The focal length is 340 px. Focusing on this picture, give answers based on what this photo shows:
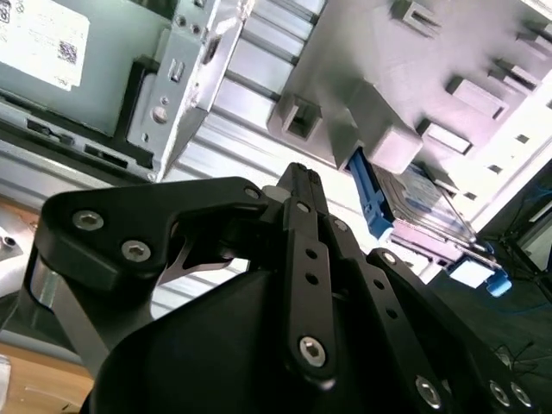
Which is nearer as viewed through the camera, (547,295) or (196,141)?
(196,141)

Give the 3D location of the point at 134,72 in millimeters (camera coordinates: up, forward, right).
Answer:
(69, 178, -74)

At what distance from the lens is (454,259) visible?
254 mm

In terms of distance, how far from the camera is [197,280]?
489 mm

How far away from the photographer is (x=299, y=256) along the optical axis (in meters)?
0.091

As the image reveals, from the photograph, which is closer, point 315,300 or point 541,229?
point 315,300

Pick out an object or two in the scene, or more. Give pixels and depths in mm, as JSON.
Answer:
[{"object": "disk", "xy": [431, 207], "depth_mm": 283}, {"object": "fixture plate", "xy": [388, 70], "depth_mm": 325}]

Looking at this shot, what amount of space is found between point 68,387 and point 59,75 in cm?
94.2

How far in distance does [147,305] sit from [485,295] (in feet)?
6.120

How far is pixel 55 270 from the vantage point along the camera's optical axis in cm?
7.3

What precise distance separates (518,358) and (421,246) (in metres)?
2.168

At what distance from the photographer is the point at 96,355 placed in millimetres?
67

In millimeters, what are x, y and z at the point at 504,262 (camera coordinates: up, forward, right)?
(-229, 1344, 914)

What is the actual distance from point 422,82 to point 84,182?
1.297 ft

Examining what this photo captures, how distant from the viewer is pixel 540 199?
129.4 centimetres

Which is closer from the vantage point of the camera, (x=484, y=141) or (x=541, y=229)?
(x=484, y=141)

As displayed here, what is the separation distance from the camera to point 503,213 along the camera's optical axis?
1.340 metres

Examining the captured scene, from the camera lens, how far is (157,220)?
0.084m
